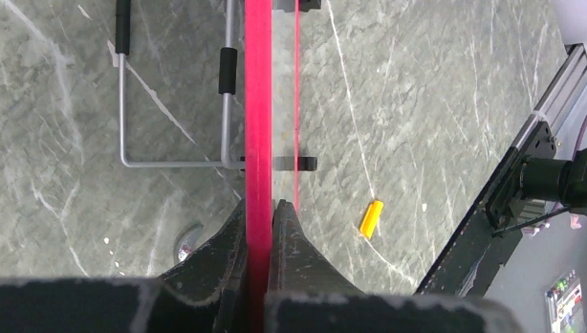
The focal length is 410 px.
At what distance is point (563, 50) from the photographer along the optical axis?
0.70 metres

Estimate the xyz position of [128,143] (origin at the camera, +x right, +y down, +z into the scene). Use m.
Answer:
(-0.126, -0.018, 0.312)

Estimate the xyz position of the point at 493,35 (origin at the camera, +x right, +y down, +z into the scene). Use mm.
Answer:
(278, -182, 574)

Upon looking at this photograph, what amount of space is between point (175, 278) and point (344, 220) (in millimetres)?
374

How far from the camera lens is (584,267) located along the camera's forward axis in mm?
779

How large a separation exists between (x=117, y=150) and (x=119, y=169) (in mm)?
15

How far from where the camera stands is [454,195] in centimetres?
55.2

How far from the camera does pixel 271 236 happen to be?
105 mm

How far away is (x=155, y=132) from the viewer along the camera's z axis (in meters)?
0.32

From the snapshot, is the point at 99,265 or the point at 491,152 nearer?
the point at 99,265

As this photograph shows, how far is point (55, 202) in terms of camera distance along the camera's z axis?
0.29 m

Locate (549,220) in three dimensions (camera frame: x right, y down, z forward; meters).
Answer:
(0.430, 0.091, 0.699)

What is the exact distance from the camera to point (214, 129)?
13.80 inches

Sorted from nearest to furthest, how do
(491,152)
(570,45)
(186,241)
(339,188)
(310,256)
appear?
(310,256), (186,241), (339,188), (491,152), (570,45)

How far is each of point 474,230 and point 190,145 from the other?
1.402 feet

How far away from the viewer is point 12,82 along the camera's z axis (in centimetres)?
26.6

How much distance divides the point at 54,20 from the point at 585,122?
84.8 cm

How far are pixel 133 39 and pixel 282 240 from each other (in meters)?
0.26

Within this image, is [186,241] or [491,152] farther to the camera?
[491,152]

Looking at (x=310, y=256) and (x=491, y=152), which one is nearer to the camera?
(x=310, y=256)

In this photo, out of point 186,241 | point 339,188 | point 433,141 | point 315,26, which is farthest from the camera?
point 433,141

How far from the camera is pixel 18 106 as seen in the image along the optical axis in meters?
0.27

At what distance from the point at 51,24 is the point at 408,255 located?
43.5 centimetres
